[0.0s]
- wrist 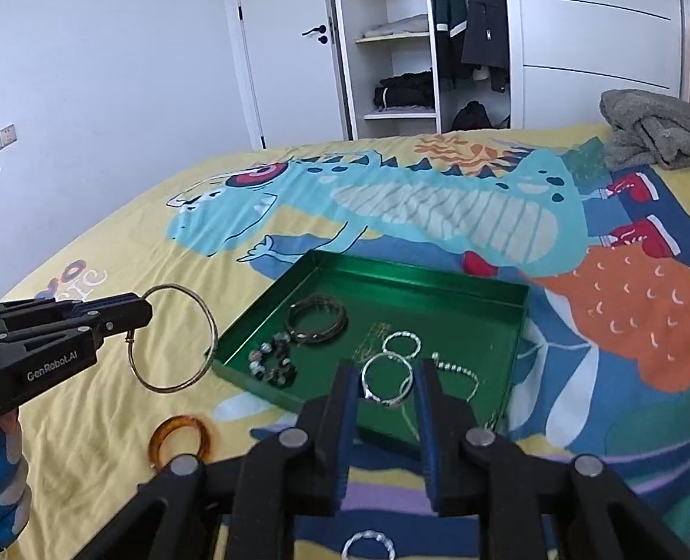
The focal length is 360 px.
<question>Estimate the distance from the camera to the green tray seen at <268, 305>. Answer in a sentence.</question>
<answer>From where the picture was taken, the green tray seen at <268, 305> is about 0.444 m away.</answer>
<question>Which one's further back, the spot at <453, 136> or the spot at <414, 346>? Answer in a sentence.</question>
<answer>In terms of distance to the camera, between the spot at <453, 136> and the spot at <414, 346> the larger belongs to the spot at <453, 136>.</answer>
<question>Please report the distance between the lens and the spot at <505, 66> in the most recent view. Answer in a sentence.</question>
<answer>As far as I can tell, the spot at <505, 66> in the most recent view is 1.124 m from the camera.</answer>
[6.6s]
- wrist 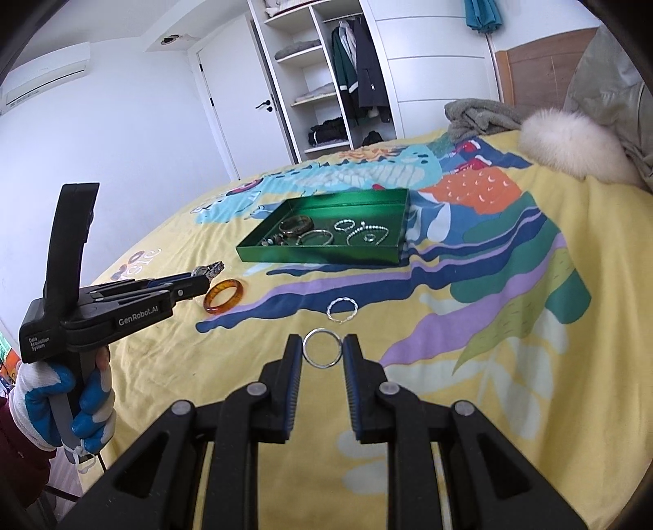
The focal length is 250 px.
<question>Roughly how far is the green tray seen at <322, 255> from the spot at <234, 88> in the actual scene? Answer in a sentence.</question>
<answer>The real-world distance between the green tray seen at <322, 255> and the spot at <234, 88> is approximately 2.370 m.</answer>
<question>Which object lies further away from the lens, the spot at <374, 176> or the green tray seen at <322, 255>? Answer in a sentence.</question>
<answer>As for the spot at <374, 176> and the green tray seen at <322, 255>, the farther away is the spot at <374, 176>.</answer>
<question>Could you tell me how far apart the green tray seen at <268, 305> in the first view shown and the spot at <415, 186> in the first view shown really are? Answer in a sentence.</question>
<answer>The green tray seen at <268, 305> in the first view shown and the spot at <415, 186> in the first view shown are 0.408 m apart.</answer>
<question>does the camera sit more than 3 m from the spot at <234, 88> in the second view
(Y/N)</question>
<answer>N</answer>
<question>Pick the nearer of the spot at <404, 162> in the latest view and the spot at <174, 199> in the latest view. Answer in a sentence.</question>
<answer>When the spot at <404, 162> in the latest view and the spot at <174, 199> in the latest view are compared by distance to the camera, the closer is the spot at <404, 162> in the latest view.</answer>
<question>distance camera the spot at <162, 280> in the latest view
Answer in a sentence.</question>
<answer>From where the picture was taken, the spot at <162, 280> in the latest view is about 0.195 m away.</answer>
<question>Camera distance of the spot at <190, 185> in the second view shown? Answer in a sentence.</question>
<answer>The depth of the spot at <190, 185> in the second view shown is 2.074 m.</answer>
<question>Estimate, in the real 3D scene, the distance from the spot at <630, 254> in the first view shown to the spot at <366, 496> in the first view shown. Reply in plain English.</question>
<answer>Straight-line distance, the spot at <630, 254> in the first view shown to the spot at <366, 496> in the first view shown: 0.435 m.</answer>
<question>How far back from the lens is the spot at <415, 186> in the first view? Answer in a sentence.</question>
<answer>From where the picture was taken, the spot at <415, 186> in the first view is about 0.697 m away.</answer>
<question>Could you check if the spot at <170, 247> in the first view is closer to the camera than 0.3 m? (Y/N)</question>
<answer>N</answer>
